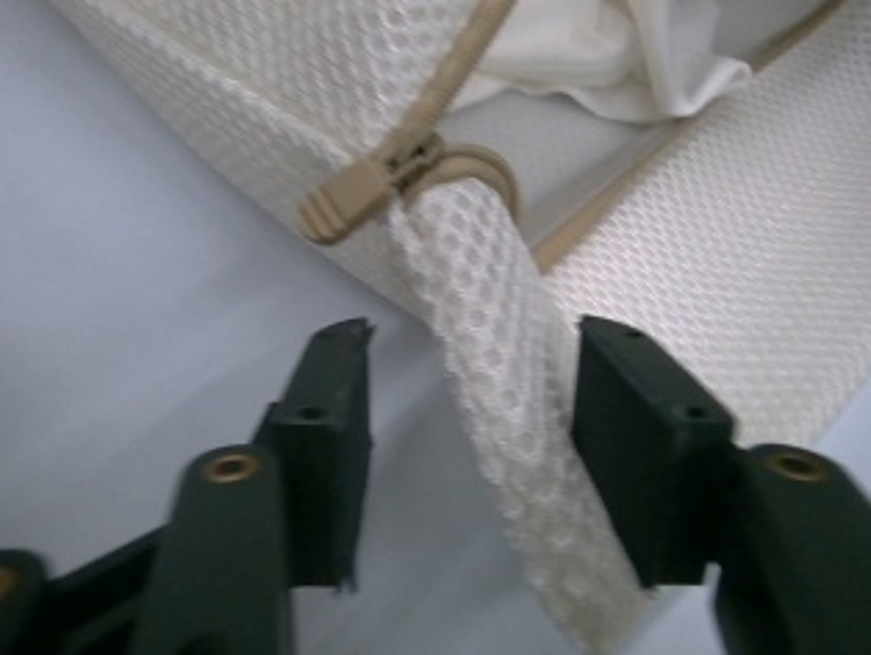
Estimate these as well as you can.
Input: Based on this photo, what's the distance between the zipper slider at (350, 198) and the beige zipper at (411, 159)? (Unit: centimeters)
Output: ~1.1 cm
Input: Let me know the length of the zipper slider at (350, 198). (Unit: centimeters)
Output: ~2.5 cm
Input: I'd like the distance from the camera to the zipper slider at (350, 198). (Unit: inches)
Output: ~3.4 in
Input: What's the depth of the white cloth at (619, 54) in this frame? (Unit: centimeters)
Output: ~17.6 cm
